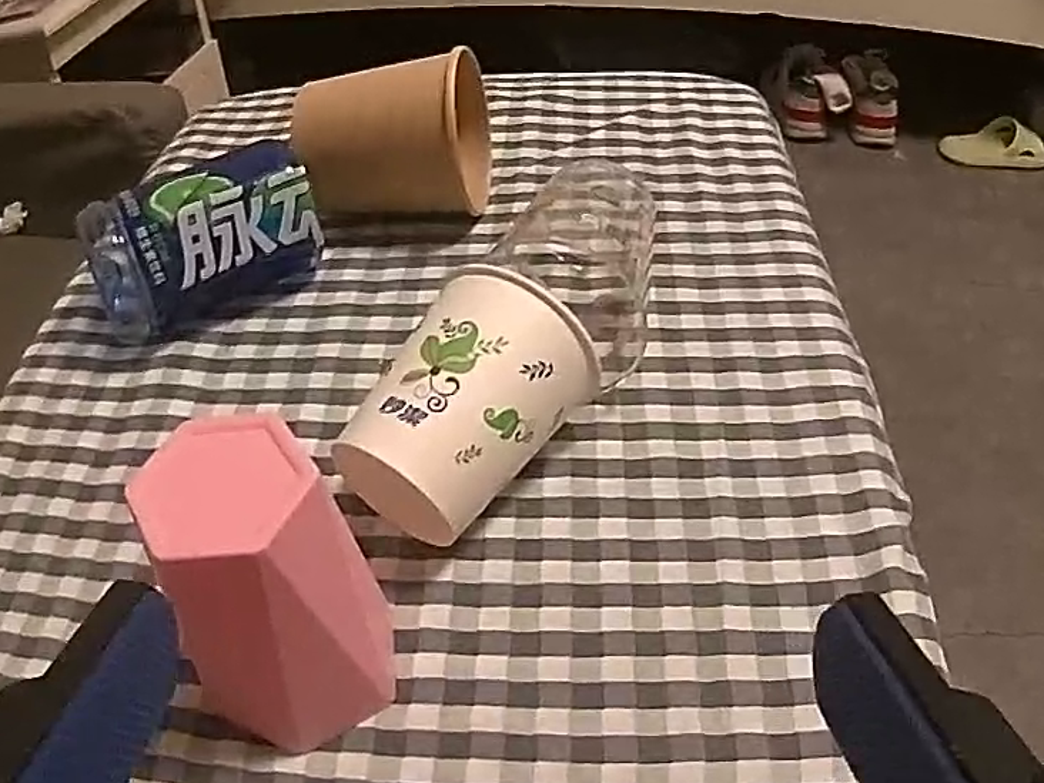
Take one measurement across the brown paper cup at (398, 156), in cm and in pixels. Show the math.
True size ≈ 8.1 cm
Opposite edges: (377, 67), (413, 220)
Apparent size = √((413 − 377)² + (220 − 67)²) = 157 px
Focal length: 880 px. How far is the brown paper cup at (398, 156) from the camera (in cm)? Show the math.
Depth = focal length × true size ÷ apparent size = 880 × 8.1 ÷ 157 = 45.4 cm
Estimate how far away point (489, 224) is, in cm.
46.0
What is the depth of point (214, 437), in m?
0.228
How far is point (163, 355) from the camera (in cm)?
39.6
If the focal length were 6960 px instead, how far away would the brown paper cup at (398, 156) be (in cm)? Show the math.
Depth = focal length × true size ÷ apparent size = 6960 × 8.1 ÷ 157 = 359.1 cm
